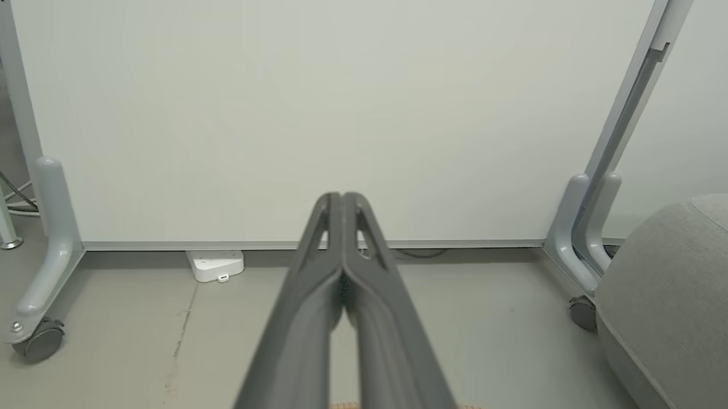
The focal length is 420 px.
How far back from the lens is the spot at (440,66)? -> 649 mm
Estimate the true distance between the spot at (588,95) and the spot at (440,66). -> 285 mm
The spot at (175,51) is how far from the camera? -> 567 mm
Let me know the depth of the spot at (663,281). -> 559 mm
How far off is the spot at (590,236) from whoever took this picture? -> 911 mm
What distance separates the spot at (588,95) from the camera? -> 727 mm
